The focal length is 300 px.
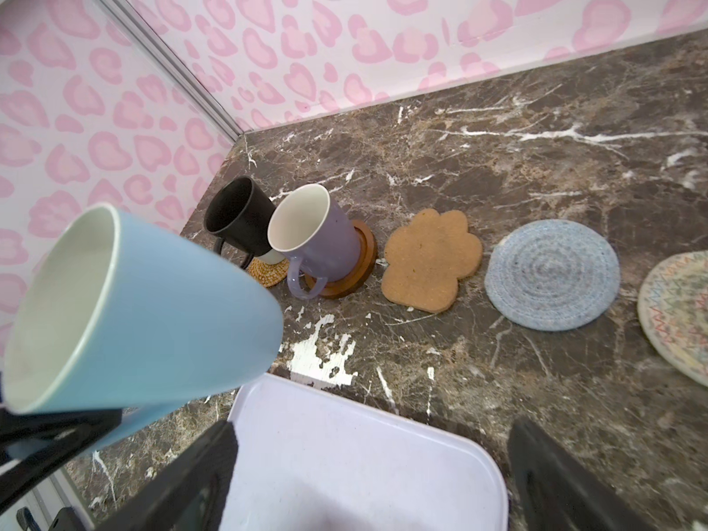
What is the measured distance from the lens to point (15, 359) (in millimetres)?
139

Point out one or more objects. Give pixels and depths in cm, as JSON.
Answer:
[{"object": "light blue cup", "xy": [145, 312], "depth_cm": 12.1}]

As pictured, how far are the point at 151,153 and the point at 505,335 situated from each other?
0.79 m

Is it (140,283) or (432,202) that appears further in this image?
(432,202)

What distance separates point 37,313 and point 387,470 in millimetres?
262

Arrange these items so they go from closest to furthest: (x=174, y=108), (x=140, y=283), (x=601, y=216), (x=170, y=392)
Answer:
(x=140, y=283)
(x=170, y=392)
(x=601, y=216)
(x=174, y=108)

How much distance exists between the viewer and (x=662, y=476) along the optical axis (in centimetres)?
18.4

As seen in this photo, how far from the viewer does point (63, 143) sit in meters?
0.59

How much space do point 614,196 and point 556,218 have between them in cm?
5.1

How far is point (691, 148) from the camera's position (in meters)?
0.26

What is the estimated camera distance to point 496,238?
1.033 feet

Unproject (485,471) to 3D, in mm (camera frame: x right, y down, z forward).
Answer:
(104, 151, 229)

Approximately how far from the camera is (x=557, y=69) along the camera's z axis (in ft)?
1.23

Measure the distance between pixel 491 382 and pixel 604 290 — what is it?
0.12 metres

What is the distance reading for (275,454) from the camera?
0.33 metres

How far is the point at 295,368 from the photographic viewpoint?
370 mm

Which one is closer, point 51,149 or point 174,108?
point 51,149

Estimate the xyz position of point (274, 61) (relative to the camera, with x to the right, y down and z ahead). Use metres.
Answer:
(-0.155, -0.378, 0.600)
